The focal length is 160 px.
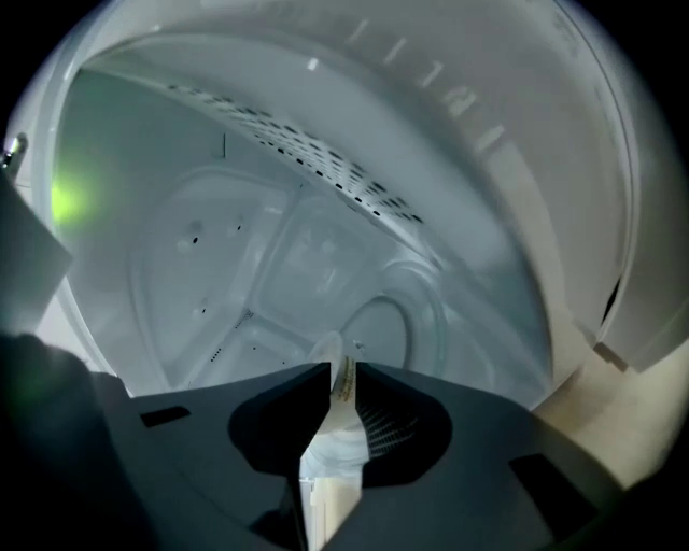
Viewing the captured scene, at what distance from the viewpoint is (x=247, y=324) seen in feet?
1.004

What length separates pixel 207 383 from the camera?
0.175 metres

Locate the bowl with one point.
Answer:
(339, 393)

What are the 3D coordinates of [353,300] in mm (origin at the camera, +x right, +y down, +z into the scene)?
(23, 35, 292)

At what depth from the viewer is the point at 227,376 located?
0.213 metres

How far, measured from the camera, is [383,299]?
0.219m

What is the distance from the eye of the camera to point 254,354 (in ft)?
0.911

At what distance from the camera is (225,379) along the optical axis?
0.206m

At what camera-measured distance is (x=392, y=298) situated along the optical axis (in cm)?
20.4

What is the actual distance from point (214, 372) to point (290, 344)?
0.163 metres

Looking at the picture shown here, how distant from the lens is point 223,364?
21.8 centimetres

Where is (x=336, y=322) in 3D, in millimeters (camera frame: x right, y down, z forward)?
(-8, 79, 311)

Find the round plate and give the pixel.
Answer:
(404, 323)
